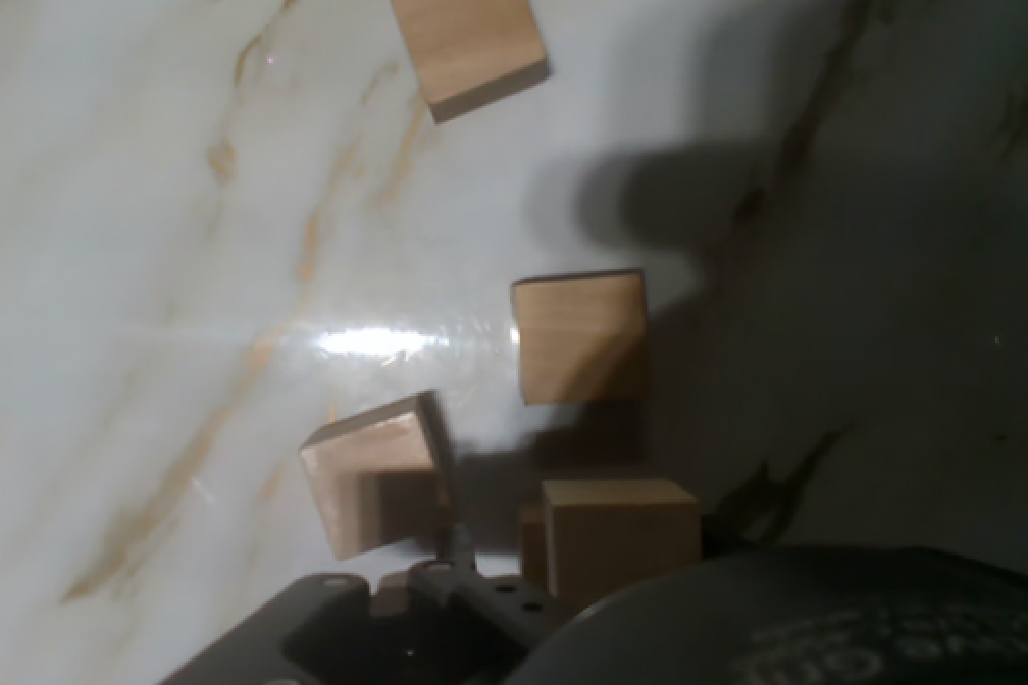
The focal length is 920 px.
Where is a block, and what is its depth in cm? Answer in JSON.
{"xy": [461, 9], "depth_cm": 21.7}
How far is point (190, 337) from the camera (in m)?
0.26
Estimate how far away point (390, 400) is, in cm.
25.3
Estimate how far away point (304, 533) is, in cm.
25.5
